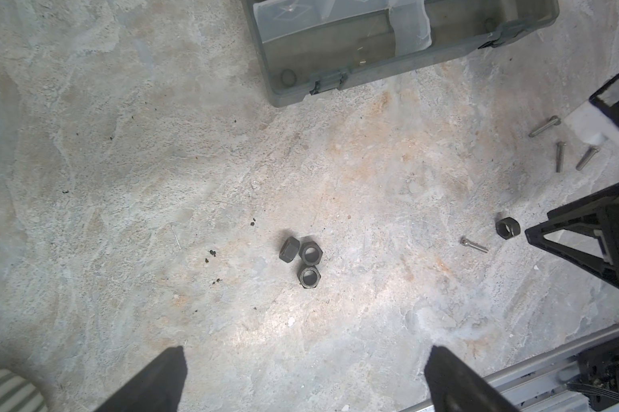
- Please determine whether the thin screw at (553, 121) is within 20 cm of the gripper's fingertips in straight-line distance.
- No
- Looking from the black nut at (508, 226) in the image, is the thin screw up or down?
- Up
- Toward which side of the photo does the black nut have to be moved to sit in line with the gripper?
- Left
